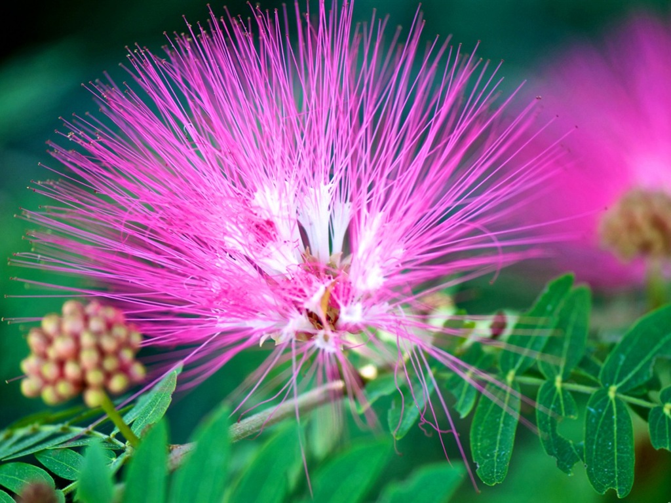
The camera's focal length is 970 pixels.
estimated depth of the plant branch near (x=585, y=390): 11.8 centimeters
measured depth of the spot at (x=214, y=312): 11.8 centimeters
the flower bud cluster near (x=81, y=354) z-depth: 9.9 centimeters
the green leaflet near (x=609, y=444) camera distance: 11.3 centimeters
